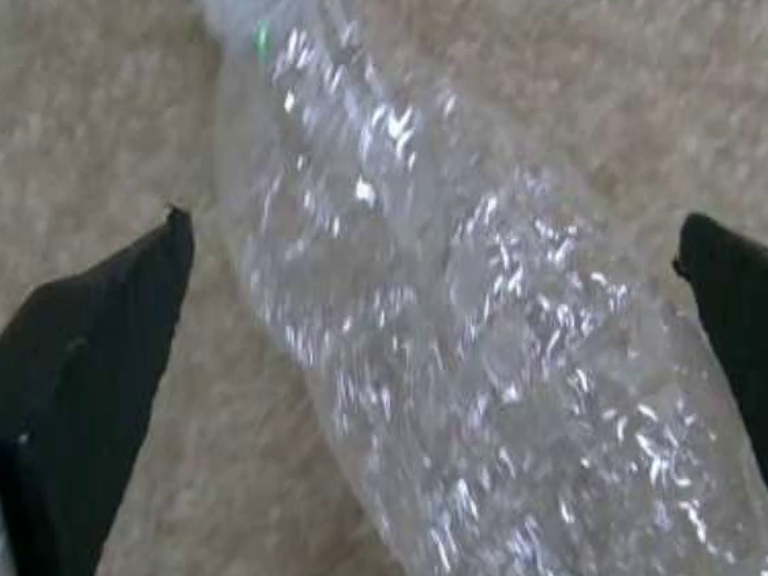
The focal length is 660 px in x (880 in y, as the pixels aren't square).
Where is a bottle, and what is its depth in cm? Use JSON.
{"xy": [534, 429], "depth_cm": 15.9}
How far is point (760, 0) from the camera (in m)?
0.217
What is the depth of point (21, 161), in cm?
19.5
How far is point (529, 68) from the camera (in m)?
0.207
